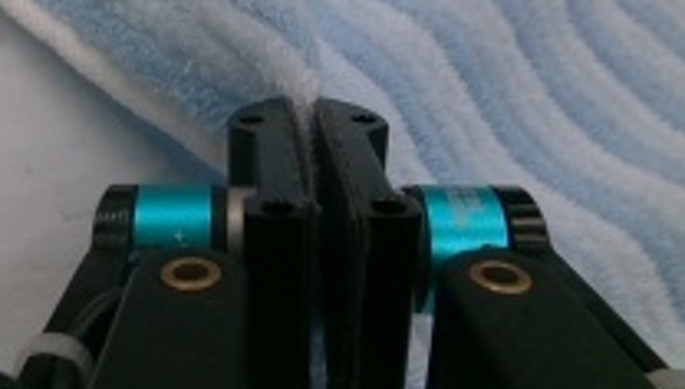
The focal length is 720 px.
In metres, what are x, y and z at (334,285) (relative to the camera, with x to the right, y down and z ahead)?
(-0.001, 0.011, 0.088)

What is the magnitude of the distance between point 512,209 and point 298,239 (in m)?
0.026

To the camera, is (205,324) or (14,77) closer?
(205,324)

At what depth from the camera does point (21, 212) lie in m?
0.114

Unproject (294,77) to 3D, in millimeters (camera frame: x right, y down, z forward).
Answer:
(-8, -19, 114)

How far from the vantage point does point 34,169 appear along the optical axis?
0.118m

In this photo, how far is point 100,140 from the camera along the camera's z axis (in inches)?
4.70

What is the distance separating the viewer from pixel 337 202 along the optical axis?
87mm

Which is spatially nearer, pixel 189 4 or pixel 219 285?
pixel 219 285

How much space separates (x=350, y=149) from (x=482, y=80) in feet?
0.247

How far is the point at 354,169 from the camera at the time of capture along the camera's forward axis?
3.44 inches

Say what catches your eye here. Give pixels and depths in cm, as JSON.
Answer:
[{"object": "towel", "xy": [601, 14], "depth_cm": 17.9}]

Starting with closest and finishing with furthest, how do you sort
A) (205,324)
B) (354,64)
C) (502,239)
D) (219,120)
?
(205,324)
(502,239)
(219,120)
(354,64)

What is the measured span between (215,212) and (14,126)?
6.0 centimetres

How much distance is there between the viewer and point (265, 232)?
7.9 cm

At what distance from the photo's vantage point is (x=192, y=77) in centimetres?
11.3

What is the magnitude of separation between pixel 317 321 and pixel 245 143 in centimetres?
2.5

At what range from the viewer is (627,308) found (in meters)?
0.136
